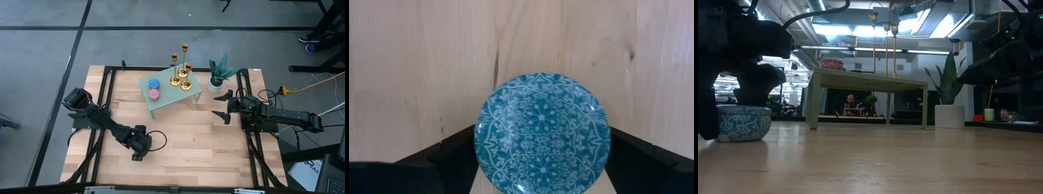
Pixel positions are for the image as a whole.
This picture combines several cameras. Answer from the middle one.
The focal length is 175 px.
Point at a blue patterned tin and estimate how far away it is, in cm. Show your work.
Pixel: (544, 133)
Edge pixels: (474, 133), (610, 133)
Span in pixels = 610 - 474 = 136 px
Physical span ≈ 6.2 cm
Depth = focal length × physical span / span in pixels = 175 × 6.2 / 136 = 8.0 cm
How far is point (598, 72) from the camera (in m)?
0.118
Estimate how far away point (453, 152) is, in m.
0.068
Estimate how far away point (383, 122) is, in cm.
12.2
